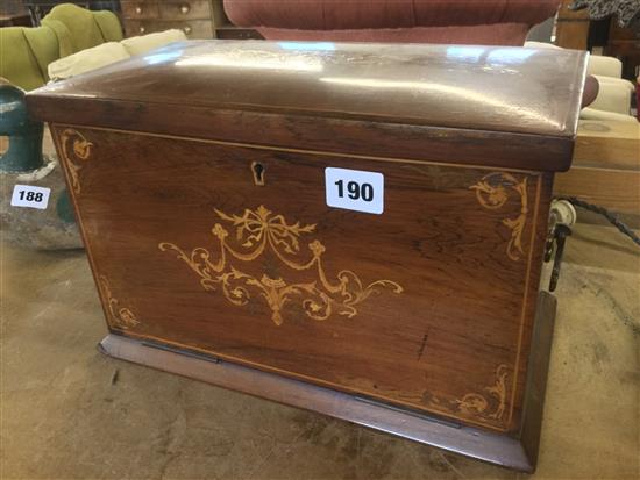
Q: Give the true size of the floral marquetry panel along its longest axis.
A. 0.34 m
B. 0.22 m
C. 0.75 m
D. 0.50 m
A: A.
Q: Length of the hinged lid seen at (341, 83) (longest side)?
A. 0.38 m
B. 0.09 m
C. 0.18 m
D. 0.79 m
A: A.
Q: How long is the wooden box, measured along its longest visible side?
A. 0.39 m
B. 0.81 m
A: A.
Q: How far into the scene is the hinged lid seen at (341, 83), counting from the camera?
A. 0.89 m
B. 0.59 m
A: B.
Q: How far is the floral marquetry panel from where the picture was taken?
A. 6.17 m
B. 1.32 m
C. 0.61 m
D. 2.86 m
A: C.
